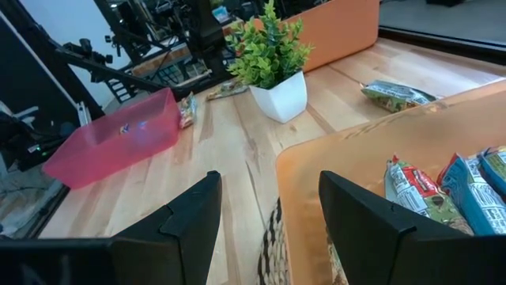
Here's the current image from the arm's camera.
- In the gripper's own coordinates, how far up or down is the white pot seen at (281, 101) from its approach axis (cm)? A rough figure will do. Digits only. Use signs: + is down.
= 3
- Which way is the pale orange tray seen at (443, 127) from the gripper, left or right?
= right
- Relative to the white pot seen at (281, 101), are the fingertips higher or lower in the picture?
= lower
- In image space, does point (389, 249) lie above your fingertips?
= no
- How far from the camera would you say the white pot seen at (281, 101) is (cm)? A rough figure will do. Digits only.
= 39
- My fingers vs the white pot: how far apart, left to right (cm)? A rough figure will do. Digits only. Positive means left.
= -3
